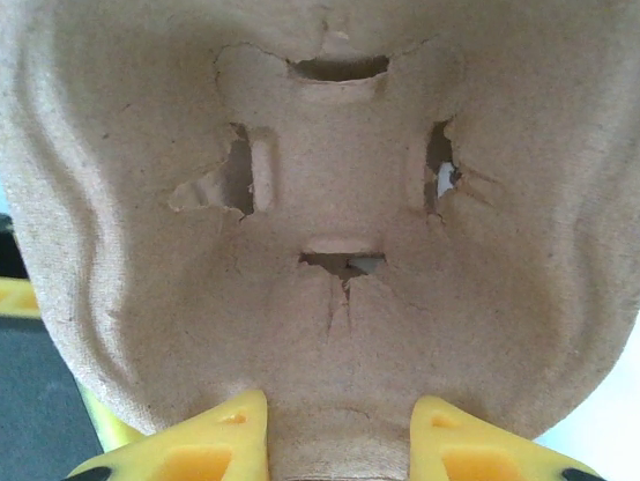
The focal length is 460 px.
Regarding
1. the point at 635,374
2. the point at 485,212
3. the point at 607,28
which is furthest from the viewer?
the point at 635,374

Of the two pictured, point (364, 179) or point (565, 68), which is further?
point (364, 179)

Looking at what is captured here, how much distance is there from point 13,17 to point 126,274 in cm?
4.3

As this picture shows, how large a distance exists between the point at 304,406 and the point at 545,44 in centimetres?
7.6

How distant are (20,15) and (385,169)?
73 millimetres

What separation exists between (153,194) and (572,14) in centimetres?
7.7

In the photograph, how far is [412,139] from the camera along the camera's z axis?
0.103 m

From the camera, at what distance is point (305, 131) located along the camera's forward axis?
106 millimetres

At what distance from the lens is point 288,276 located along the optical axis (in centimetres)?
11.4

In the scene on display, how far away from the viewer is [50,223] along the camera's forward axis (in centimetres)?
7.7

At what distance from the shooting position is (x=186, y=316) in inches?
3.94

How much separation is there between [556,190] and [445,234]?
0.035m

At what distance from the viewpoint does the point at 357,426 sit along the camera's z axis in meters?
0.085

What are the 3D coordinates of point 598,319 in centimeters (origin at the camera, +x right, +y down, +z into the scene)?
(4.8, 1.3, 7.5)

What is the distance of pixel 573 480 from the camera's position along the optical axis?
0.059 m

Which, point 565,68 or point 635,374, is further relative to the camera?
point 635,374

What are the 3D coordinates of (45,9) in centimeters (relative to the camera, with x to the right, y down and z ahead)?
(-4.0, -3.4, 6.8)

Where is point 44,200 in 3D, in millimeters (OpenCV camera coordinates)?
(-45, -7, 76)

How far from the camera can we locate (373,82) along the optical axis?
9.9cm

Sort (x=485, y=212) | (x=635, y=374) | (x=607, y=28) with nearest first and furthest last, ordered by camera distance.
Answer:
(x=607, y=28), (x=485, y=212), (x=635, y=374)

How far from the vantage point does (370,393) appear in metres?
0.088
